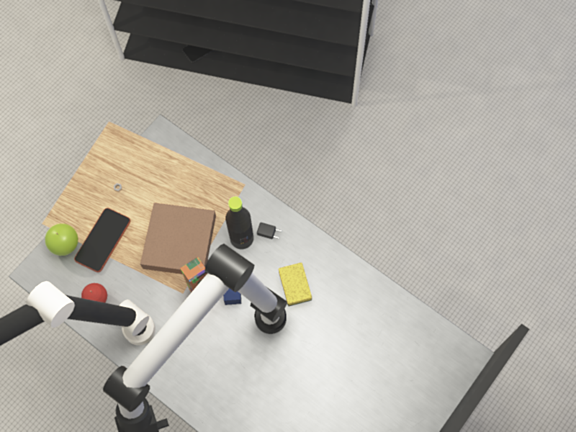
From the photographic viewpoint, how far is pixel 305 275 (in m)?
2.03

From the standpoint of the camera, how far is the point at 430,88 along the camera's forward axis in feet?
10.20

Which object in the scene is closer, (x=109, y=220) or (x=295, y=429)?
(x=295, y=429)

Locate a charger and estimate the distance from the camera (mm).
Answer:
(267, 230), 2083 mm

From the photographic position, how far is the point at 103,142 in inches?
86.62

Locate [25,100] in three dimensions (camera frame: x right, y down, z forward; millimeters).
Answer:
(-974, -429, 3114)

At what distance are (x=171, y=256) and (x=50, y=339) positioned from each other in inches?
37.33

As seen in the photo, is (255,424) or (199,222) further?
(199,222)

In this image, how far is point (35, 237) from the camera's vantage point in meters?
2.91

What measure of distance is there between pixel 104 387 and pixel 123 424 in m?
0.10

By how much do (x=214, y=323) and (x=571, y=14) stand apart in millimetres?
2027

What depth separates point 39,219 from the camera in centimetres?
293.8

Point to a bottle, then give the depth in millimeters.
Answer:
(239, 225), 1945 millimeters

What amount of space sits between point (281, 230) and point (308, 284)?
0.523ft

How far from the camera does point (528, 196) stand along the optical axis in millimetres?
2943

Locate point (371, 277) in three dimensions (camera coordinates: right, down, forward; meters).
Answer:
(0.204, 0.151, 2.054)

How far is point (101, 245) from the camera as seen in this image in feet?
6.84

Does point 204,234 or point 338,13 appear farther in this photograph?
point 338,13

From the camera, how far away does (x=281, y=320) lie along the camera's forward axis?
1.98 m
